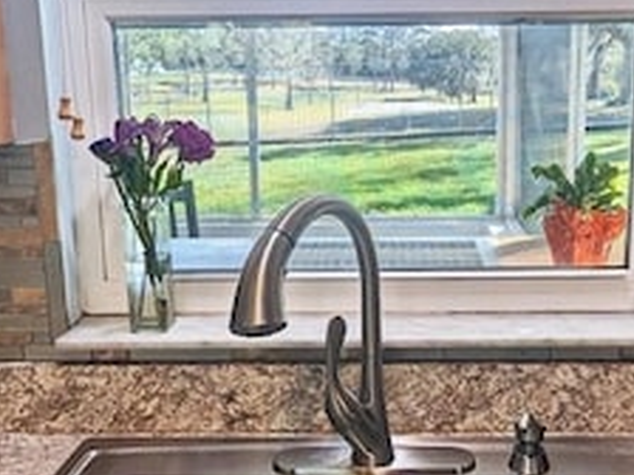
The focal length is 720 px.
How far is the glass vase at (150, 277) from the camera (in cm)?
116.3
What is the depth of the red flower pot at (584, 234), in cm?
123.6
